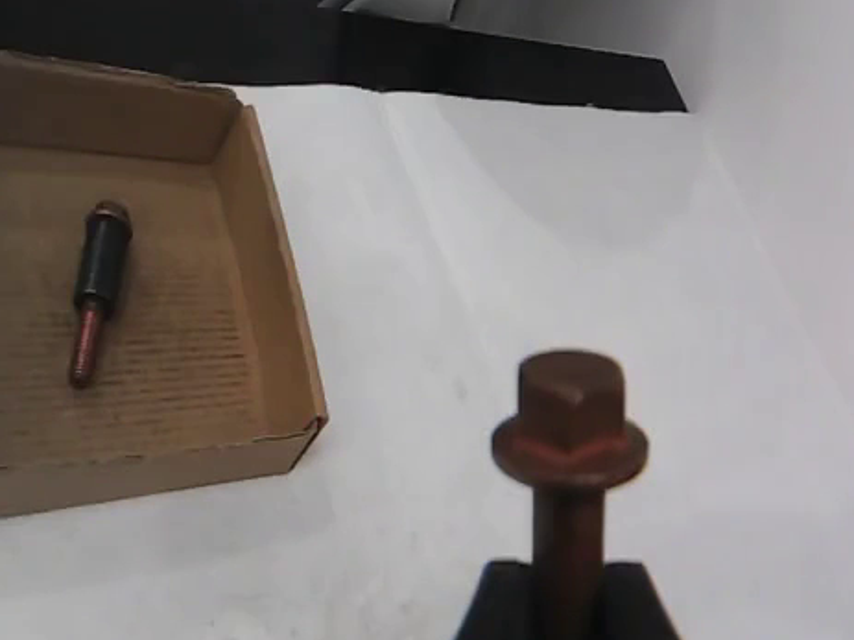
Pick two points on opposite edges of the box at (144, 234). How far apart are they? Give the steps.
Physical span ≈ 16.3 cm
Edges: (144, 76), (144, 493)
Span in the image = 493 − 76 = 417 px
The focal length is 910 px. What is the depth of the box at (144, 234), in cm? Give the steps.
Depth = focal length × physical span ÷ span in the image = 910 × 16.3 ÷ 417 = 35.6 cm
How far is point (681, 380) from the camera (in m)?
0.499
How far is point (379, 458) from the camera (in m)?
0.390
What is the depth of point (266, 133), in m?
0.433
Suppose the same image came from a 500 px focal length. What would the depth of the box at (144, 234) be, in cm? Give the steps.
Depth = focal length × physical span ÷ span in the image = 500 × 16.3 ÷ 417 = 19.5 cm
